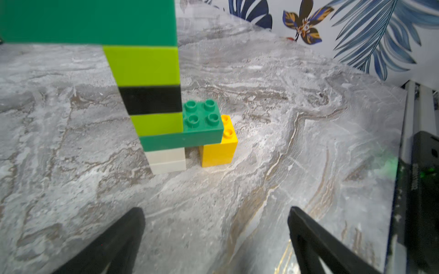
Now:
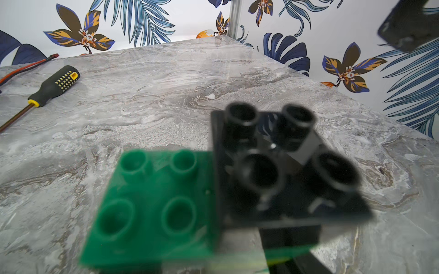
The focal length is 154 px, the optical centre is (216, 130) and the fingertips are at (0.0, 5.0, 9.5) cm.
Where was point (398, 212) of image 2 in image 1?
[328, 120]
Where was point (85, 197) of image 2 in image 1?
[34, 126]
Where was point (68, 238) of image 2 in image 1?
[18, 156]
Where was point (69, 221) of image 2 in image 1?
[18, 144]
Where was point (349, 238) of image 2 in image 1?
[286, 138]
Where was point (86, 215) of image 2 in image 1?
[36, 139]
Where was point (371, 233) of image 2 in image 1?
[305, 134]
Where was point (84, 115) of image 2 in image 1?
[28, 63]
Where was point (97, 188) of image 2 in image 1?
[47, 119]
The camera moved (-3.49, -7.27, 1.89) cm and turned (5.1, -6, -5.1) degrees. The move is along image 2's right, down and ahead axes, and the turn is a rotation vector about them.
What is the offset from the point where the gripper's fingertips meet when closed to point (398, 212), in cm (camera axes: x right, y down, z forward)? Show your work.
In image 1: (328, 120)
Lens distortion: small, but non-square pixels can throw off triangulation
Depth ≈ 18.9 cm
Right of the camera ≈ 22.4 cm
Down from the camera ≈ 9.4 cm
From the fingertips = (right, down, depth) − fingertips = (22.4, 9.4, 18.9) − (0.0, 5.0, 9.5) = (22.4, 4.4, 9.4) cm
Is that point where the fingertips would close? no
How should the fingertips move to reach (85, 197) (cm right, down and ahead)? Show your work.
In image 1: (34, 126)
Lens distortion: small
With the camera's turn undone = (34, 126) rotated by (-5.1, 6, 5.1) degrees = (69, 126)
Disparity in y = 126 − 197 = -71 px
Pixels from centre = 126 − 130 = -4 px
Depth = (focal length × move down − pixels from centre × move ahead) ÷ disparity = (154 × (-7.27) − (-4) × 1.89) ÷ (-71) = (-1119.58 − (-7.56)) ÷ (-71) = -1112.02 ÷ (-71) = 15.7 cm
Right of the camera ≈ -13.4 cm
Down from the camera ≈ 6.4 cm
From the fingertips = (right, down, depth) − fingertips = (-13.4, 6.4, 15.7) − (0.0, 5.0, 9.5) = (-13.4, 1.4, 6.2) cm
Is that point where the fingertips would close? no
